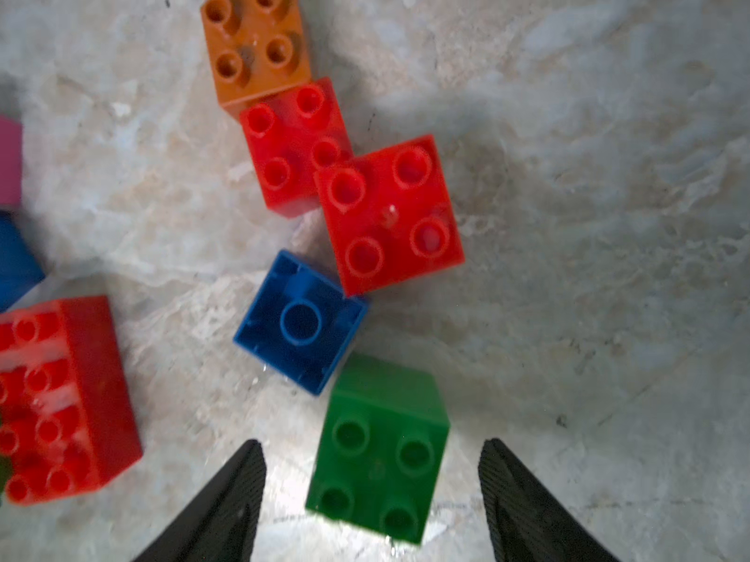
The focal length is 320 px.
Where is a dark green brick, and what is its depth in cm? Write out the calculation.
Pixel: (381, 482)
Edges: (321, 433), (441, 462)
Span in the image = √((441 - 321)² + (462 - 433)²) = 123 px
Actual span ≈ 3.0 cm
Distance = focal length × actual span / span in the image = 320 × 3.0 / 123 = 7.8 cm
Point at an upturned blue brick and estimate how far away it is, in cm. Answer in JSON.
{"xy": [300, 321], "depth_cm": 10.3}
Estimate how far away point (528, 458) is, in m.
0.116
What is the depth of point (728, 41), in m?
0.109
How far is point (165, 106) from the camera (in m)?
0.122
